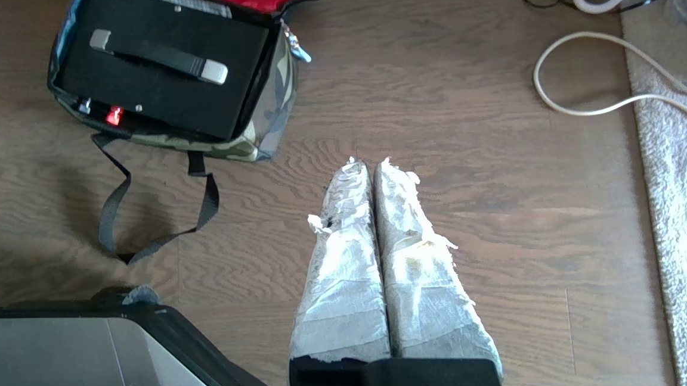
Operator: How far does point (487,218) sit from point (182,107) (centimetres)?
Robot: 48.2
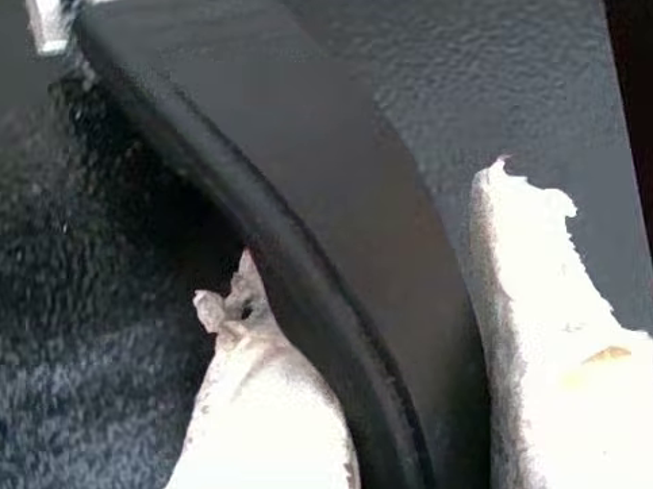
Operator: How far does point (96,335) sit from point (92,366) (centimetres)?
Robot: 0.5
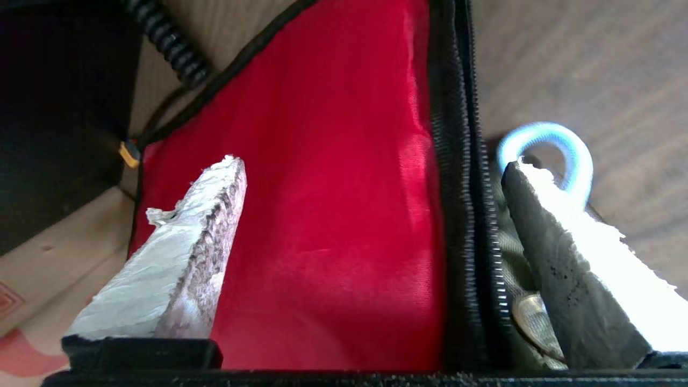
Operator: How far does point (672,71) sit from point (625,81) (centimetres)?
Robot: 1.4
